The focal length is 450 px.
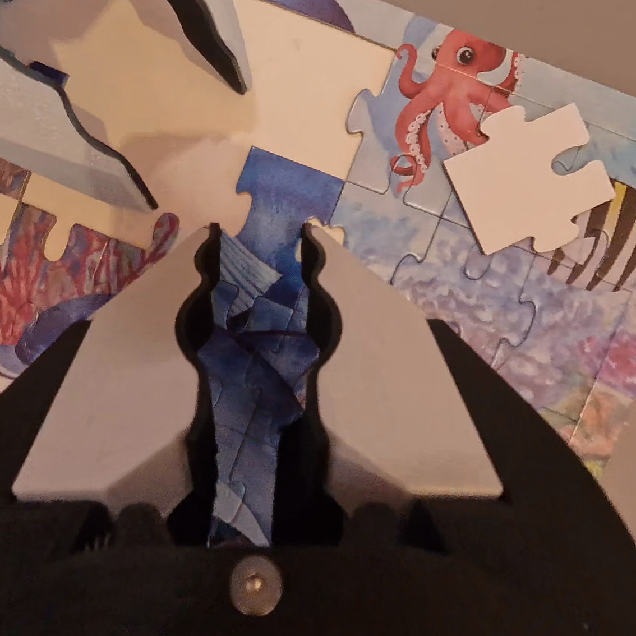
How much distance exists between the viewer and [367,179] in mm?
153

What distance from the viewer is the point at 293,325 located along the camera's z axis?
0.157m

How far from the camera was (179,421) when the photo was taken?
0.072m

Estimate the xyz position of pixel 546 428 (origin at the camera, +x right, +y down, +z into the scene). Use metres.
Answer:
(0.035, 0.017, 0.079)

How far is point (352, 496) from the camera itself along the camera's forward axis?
7.6 centimetres

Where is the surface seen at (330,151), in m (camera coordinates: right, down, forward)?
(0.003, -0.058, 0.152)

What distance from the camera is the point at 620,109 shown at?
15.9 cm

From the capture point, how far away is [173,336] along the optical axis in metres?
0.087

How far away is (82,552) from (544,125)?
171mm

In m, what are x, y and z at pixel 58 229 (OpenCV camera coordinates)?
(-0.091, -0.031, 0.144)

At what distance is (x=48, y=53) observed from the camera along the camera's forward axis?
0.136m

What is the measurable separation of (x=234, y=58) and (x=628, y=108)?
0.132m

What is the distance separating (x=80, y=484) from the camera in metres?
0.062

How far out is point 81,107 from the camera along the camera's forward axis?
13.9 cm
